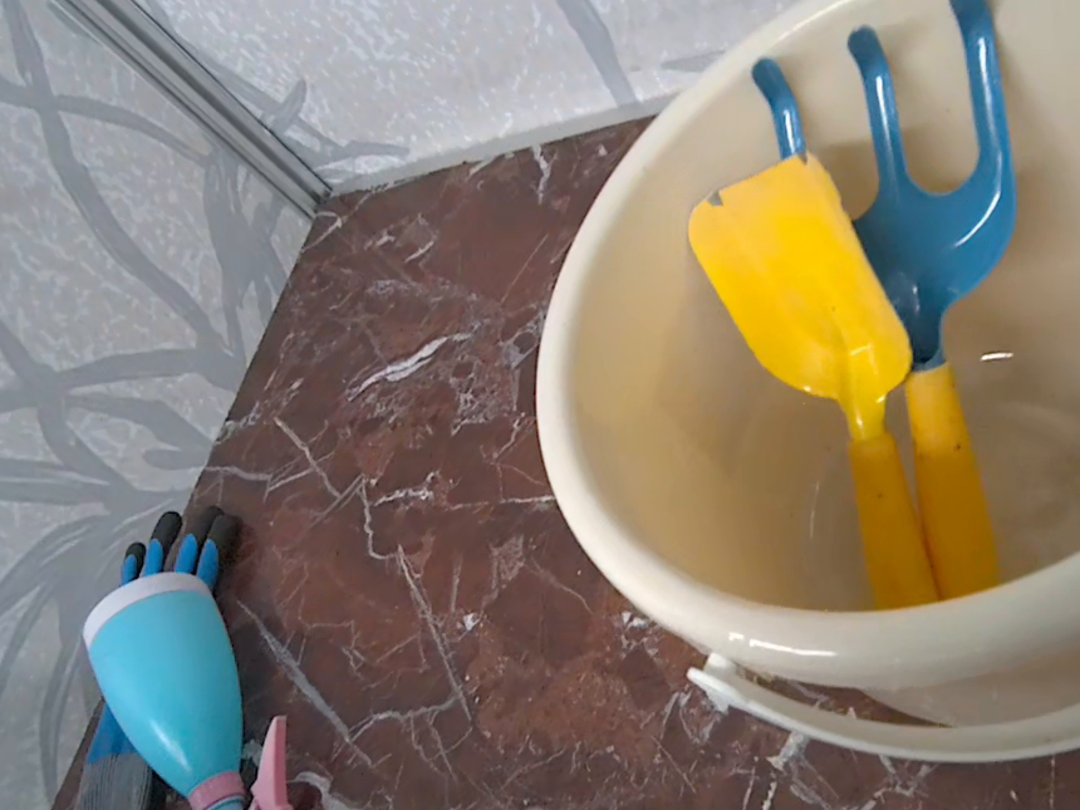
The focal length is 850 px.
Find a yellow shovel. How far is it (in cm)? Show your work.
Pixel: (781, 255)
Opposite edges: (745, 181), (921, 534)
Apparent span = √((921 − 745)² + (534 − 181)²) = 394 px
Actual span ≈ 13.6 cm
Distance = focal length × actual span / apparent span = 850 × 13.6 / 394 = 29.3 cm
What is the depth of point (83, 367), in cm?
73.4
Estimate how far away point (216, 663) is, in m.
0.567
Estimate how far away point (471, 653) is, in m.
0.495
